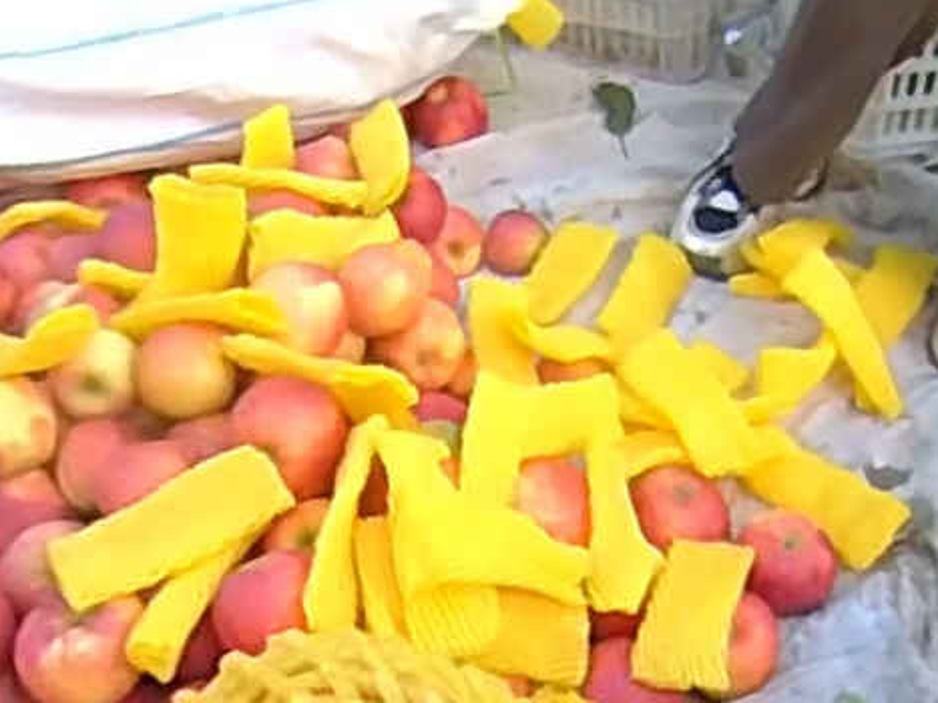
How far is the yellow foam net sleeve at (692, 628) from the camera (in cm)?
103.5
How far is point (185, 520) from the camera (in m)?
0.929
